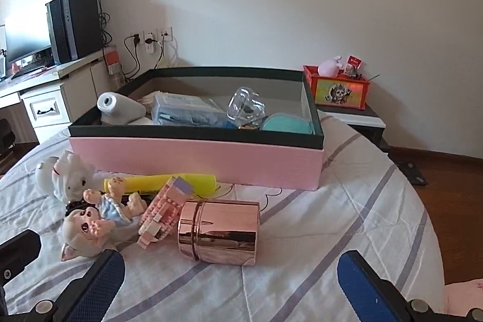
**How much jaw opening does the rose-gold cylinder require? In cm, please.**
5.2

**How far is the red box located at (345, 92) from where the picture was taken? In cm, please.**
115.7

